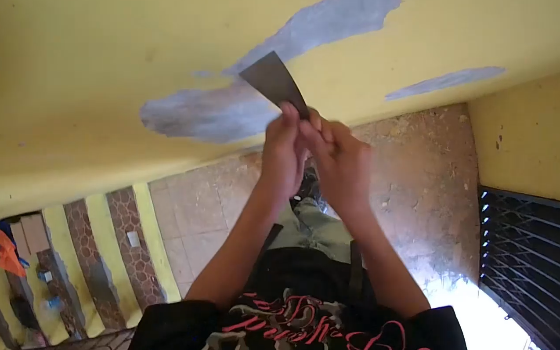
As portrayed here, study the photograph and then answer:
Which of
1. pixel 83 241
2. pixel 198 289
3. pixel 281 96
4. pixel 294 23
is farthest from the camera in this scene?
pixel 83 241

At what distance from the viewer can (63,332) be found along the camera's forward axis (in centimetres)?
134.4

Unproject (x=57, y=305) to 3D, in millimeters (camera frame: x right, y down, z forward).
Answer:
(-1681, 1026, 1350)

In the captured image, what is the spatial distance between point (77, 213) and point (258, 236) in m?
1.901

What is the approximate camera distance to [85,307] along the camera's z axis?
151.0 centimetres

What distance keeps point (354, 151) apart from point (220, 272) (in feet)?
0.809

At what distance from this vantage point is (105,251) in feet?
5.274

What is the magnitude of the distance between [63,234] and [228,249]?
74.63 inches

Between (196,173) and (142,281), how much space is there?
3.169ft

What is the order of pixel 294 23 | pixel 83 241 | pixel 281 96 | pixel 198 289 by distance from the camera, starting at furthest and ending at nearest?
pixel 83 241
pixel 198 289
pixel 281 96
pixel 294 23

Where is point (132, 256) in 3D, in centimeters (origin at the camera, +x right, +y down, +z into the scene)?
(-113.4, 64.0, 180.0)

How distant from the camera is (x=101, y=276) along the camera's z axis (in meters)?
1.596

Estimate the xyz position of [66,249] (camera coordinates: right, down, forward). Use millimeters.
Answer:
(-1560, 562, 1470)

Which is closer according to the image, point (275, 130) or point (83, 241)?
point (275, 130)

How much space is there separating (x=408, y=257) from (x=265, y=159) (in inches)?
72.01

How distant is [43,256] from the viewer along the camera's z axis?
1.349m

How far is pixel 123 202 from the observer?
5.818 ft

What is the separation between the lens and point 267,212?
34.7 cm

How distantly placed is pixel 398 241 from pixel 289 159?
5.770ft

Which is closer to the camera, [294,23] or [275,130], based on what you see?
[294,23]

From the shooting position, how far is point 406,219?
179.8 cm

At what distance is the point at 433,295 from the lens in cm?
183.2
